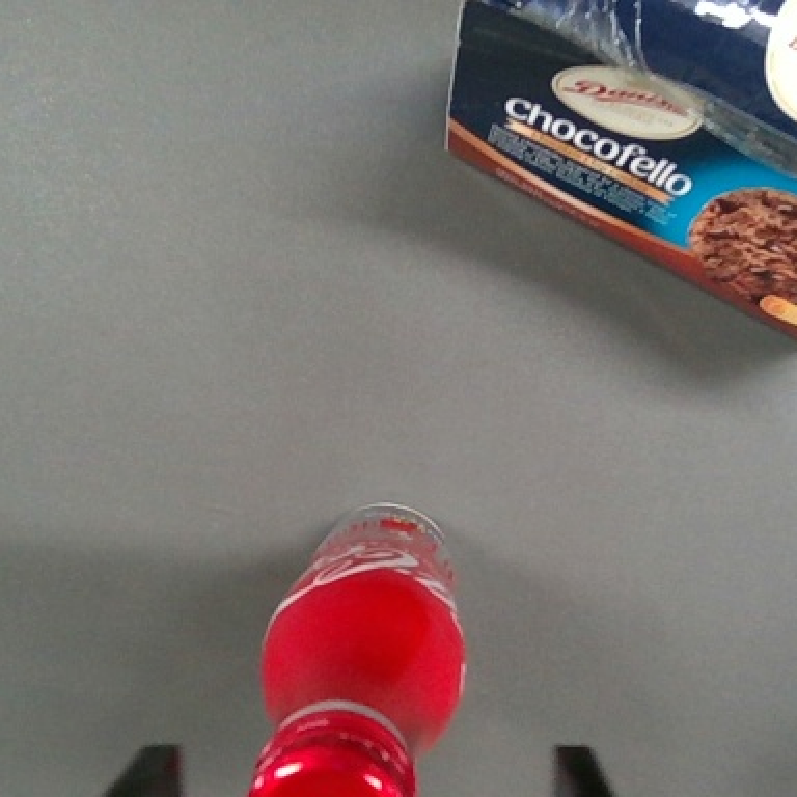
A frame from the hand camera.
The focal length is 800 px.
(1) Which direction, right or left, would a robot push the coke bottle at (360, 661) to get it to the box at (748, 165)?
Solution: right
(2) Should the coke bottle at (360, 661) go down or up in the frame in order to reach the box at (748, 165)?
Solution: up
